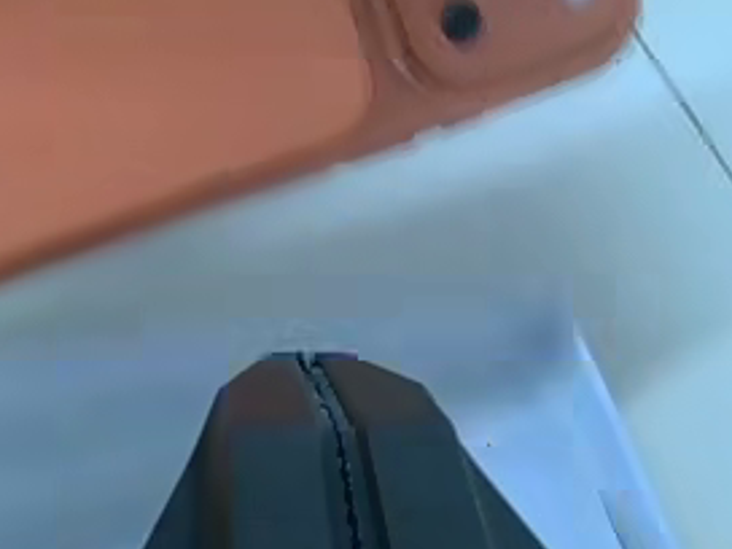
Question: For this image, determine the depth of the surface at (291, 44).
Answer: 14.0 cm.

Question: How far does the surface at (294, 60) lie from the point of view of this shot?
Answer: 14.0 cm.

Question: Please tell me the depth of the surface at (305, 119) as seen from the camera.
Answer: 14.1 cm.

Question: Quick one: depth of the surface at (448, 531)?
Answer: 6.9 cm.

Question: From the camera, how far is the surface at (722, 356)?
Answer: 25.2 cm.

Question: I'd like the distance from the camera to the surface at (698, 257).
Answer: 26.8 cm.

Question: The surface at (423, 108) — depth?
Answer: 15.6 cm.

Question: How far do you reckon the surface at (305, 119) is from the surface at (294, 60)?
Answer: 0.8 cm.

